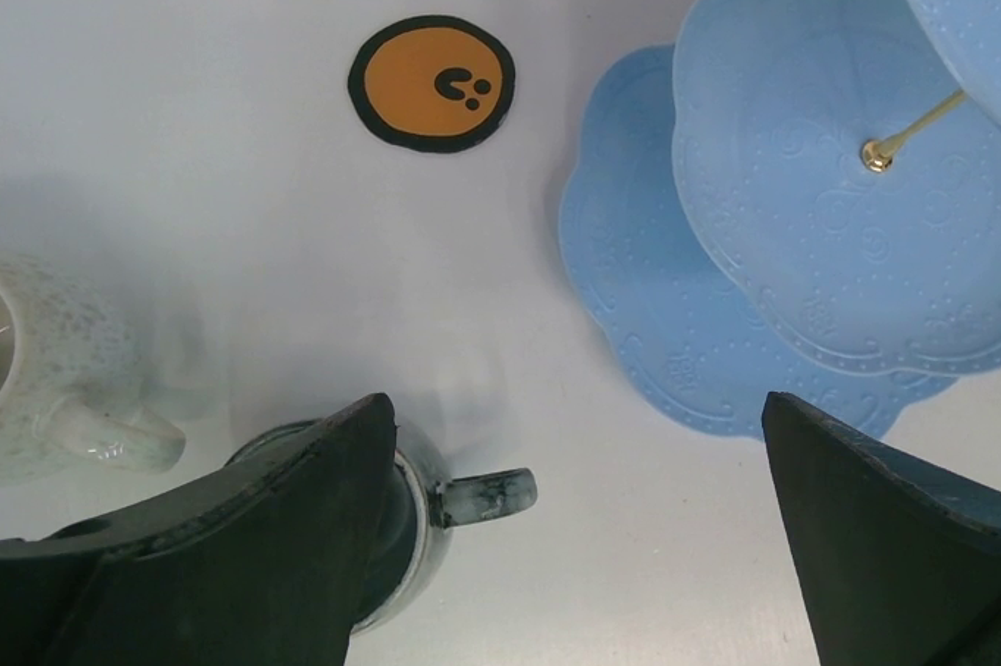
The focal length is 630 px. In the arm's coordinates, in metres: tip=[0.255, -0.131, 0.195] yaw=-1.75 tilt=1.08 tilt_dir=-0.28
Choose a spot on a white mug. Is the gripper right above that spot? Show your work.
White mug: at (53, 412)
Where the gripper would land: (516, 436)
Offset right in the picture ≈ -0.175 m
Offset up in the picture ≈ 0.005 m
Picture right, in the arm's axes = (cos(yaw), sin(yaw)) = (cos(-1.75), sin(-1.75)) = (-0.178, -0.984)
Picture up, in the arm's axes = (-sin(yaw), cos(yaw)) = (0.984, -0.178)
Move = offset right · picture right + offset up · picture up = -0.175 · (-0.178, -0.984) + 0.005 · (0.984, -0.178) = (0.036, 0.171) m
New position = tip + move = (0.255, -0.131) + (0.036, 0.171) = (0.291, 0.040) m
Distance to move = √(0.036² + 0.171²) = 0.175 m
Lined up (within 0.02 m)? 0.175 ≥ 0.02, so no
